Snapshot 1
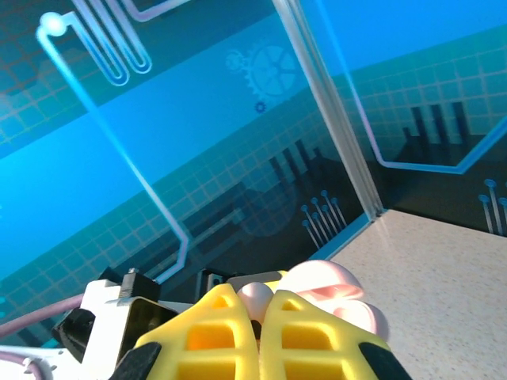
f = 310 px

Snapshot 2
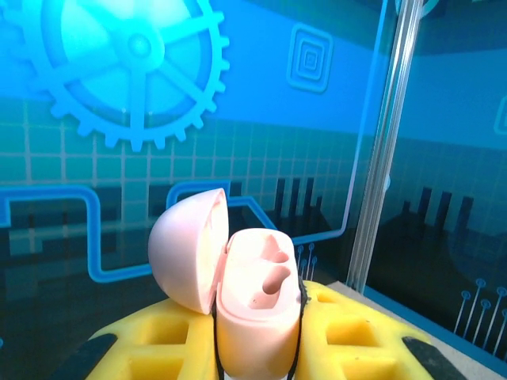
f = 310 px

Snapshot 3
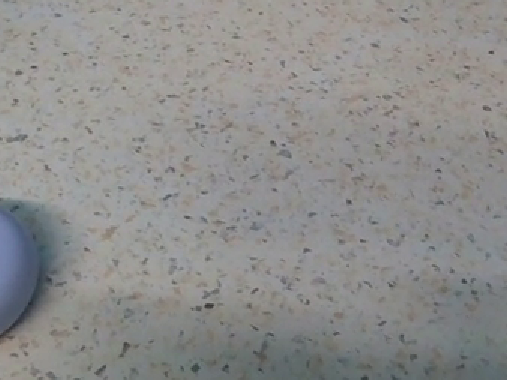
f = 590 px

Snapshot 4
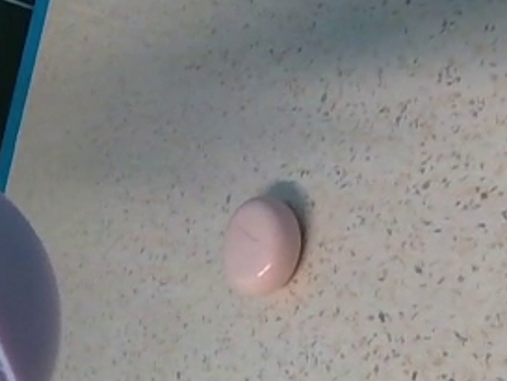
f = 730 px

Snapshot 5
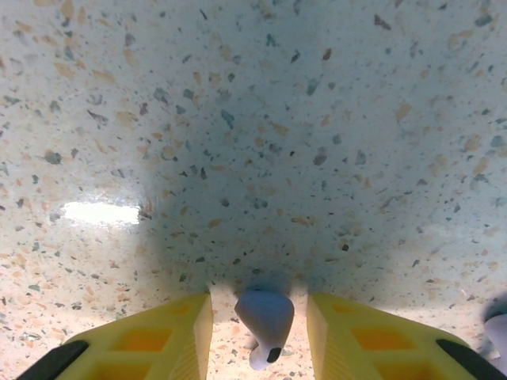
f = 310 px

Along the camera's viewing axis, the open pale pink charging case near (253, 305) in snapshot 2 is 8.3 centimetres out.
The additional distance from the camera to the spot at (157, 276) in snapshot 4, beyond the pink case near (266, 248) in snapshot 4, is 11.1 centimetres.
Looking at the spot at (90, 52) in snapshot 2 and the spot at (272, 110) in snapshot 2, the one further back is the spot at (272, 110) in snapshot 2.
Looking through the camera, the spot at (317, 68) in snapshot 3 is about 25.7 centimetres away.
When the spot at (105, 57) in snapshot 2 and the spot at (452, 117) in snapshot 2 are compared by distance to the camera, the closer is the spot at (105, 57) in snapshot 2.
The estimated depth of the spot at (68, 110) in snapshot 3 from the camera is 23.8 centimetres.
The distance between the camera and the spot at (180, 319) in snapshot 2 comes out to 7.2 centimetres.
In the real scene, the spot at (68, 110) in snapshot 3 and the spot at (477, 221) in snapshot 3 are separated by 16.3 centimetres, point to point.
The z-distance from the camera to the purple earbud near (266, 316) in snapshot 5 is 8.2 centimetres.
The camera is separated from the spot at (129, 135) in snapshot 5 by 7.0 centimetres.
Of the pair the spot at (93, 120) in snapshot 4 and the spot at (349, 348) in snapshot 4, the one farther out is the spot at (93, 120) in snapshot 4.
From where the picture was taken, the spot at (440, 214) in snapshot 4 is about 29.4 centimetres away.
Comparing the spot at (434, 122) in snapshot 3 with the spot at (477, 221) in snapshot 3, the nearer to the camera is the spot at (477, 221) in snapshot 3.
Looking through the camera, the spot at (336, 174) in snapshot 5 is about 7.6 centimetres away.
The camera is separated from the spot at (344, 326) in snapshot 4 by 32.3 centimetres.
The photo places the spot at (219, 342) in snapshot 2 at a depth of 7.9 centimetres.
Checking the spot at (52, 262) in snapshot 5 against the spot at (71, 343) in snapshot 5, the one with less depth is the spot at (71, 343) in snapshot 5.
